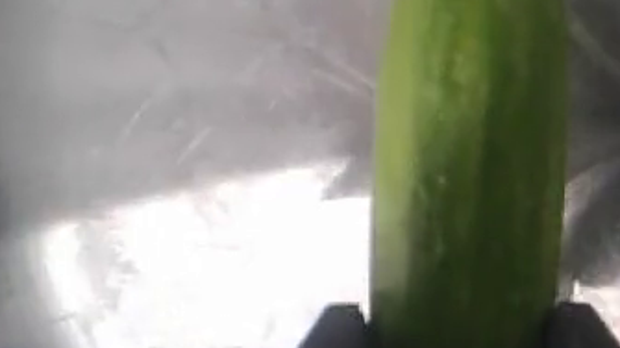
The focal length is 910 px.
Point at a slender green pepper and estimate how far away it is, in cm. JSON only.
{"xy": [471, 171], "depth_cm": 10.3}
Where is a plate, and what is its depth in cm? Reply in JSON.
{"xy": [137, 2], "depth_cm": 14.7}
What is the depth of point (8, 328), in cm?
15.7
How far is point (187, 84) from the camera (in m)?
0.149
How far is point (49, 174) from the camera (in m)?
0.155
